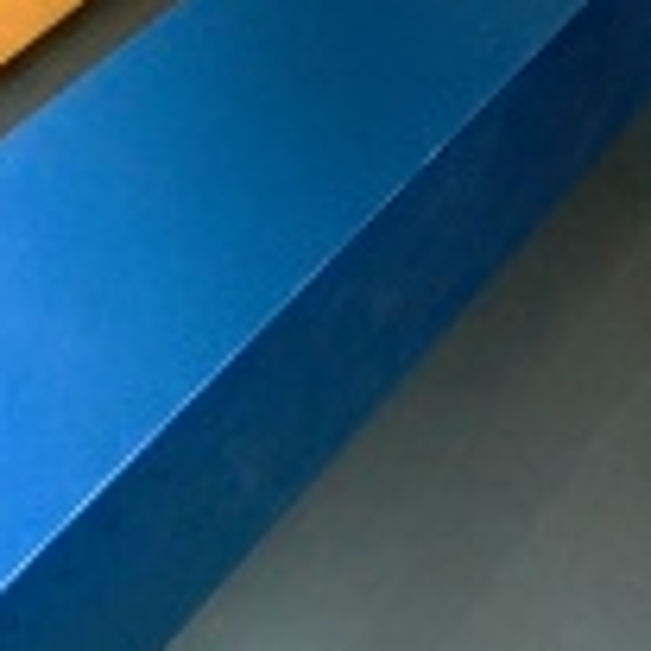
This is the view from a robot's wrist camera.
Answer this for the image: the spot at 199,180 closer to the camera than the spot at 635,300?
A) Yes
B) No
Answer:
A
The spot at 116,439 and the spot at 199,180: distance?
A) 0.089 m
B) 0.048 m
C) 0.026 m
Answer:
C
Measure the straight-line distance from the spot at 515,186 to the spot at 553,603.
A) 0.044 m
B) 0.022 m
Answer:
A
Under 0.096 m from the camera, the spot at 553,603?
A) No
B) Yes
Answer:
A
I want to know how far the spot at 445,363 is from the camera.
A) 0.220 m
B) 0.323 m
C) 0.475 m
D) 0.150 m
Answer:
D
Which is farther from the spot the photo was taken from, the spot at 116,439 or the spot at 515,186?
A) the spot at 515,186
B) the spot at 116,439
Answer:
A
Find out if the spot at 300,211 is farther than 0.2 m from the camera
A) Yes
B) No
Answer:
B
